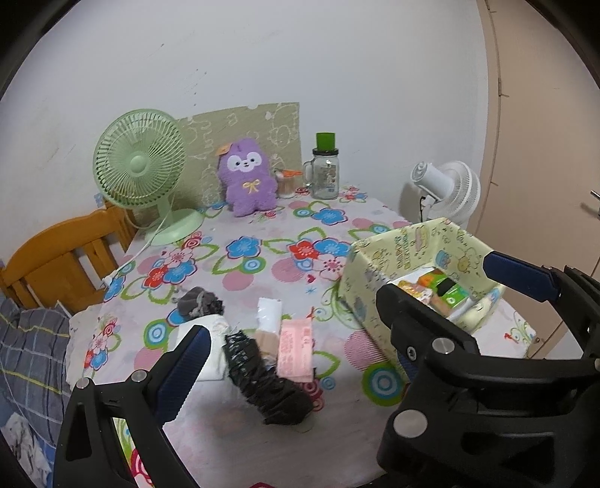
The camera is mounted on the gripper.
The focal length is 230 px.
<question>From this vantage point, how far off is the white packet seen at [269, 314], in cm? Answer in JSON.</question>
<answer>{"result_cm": 28.6}</answer>
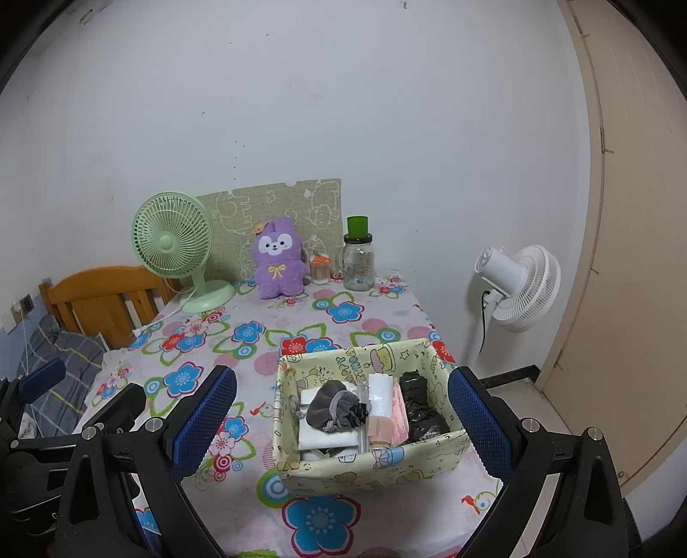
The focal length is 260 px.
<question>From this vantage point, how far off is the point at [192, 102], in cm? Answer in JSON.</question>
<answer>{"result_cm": 52.6}</answer>
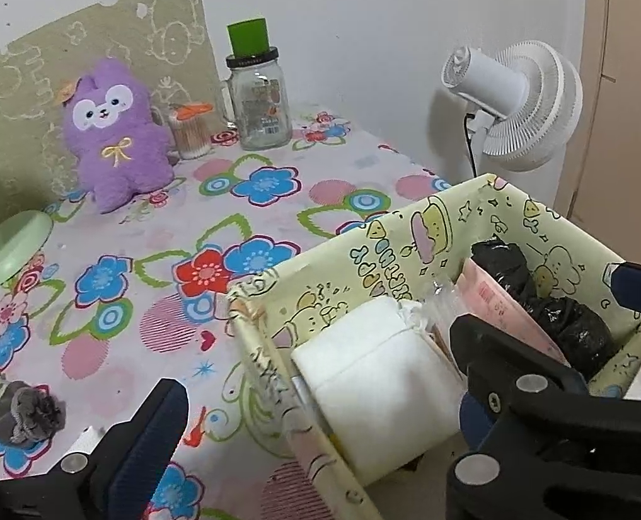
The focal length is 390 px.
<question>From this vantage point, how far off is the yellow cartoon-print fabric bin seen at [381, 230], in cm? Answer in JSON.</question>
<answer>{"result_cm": 21.5}</answer>
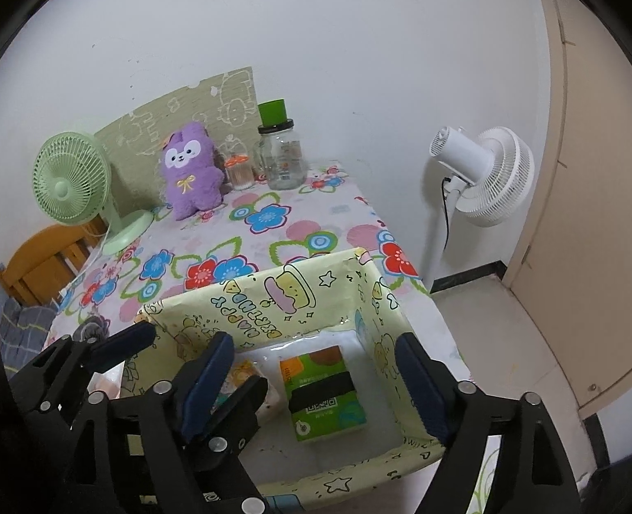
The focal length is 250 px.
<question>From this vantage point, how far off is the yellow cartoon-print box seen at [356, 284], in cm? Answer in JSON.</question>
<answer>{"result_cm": 19.8}</answer>
